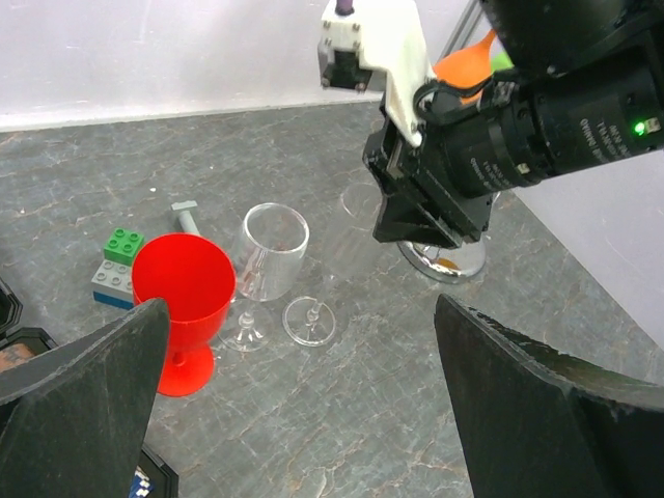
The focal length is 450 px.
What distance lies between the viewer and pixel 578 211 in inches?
32.45

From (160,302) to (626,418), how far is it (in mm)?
117

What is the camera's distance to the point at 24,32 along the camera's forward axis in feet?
1.774

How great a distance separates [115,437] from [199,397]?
14.98 inches

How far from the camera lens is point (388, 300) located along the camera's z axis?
24.19 inches

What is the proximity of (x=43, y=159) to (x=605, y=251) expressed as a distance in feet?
2.942

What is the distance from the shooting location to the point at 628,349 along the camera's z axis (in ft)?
2.302

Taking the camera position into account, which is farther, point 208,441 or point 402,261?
point 402,261

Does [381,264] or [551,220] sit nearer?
[381,264]

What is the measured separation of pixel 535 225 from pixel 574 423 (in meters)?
0.827

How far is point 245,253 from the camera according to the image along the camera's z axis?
38.9 centimetres

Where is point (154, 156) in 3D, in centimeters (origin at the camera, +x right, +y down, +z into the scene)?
(-26.2, -13.6, 64.5)

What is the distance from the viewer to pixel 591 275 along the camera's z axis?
78.9 cm

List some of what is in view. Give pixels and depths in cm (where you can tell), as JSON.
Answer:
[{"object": "red glass", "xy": [180, 301]}, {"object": "bolt", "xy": [187, 217], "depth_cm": 56.3}, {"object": "wine glass", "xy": [312, 321]}]

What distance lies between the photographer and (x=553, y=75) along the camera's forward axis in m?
0.201

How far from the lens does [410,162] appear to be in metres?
0.250

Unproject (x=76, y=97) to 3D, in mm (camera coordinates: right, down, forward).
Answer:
(-374, -222, 633)

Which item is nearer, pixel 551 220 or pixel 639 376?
pixel 639 376
